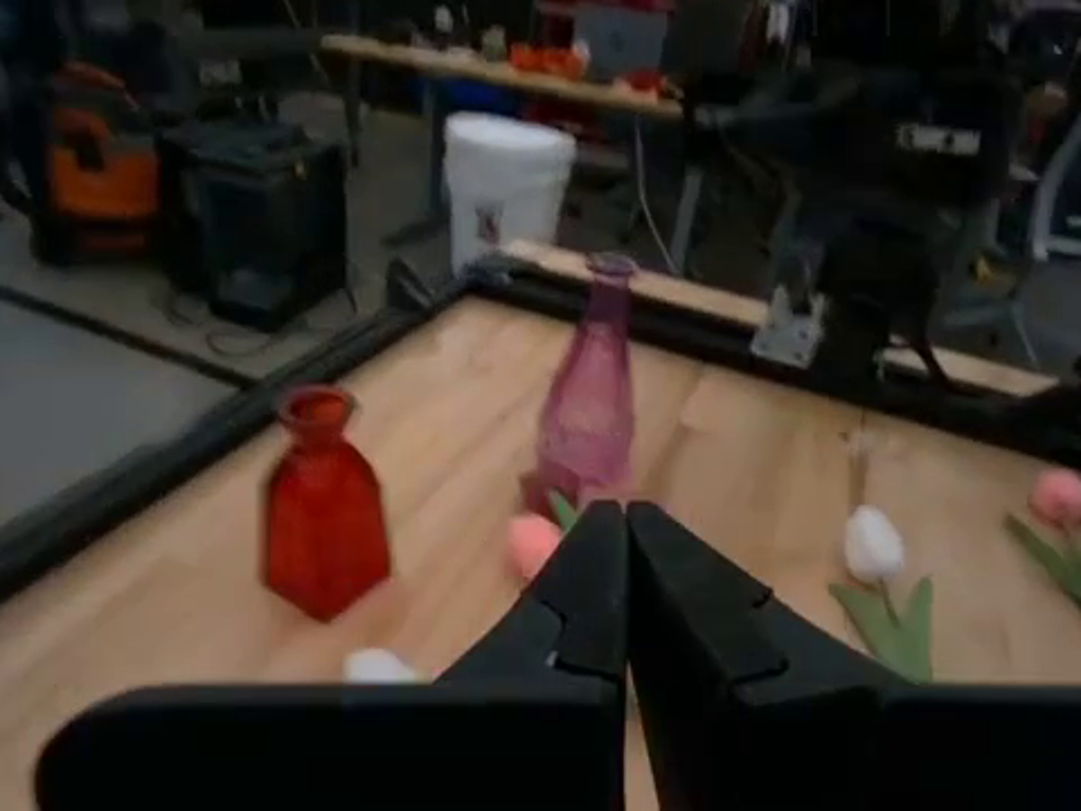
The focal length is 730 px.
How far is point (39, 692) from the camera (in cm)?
31.9
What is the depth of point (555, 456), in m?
0.493
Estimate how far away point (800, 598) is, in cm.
42.5
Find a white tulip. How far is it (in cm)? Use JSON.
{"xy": [870, 537], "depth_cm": 44.6}
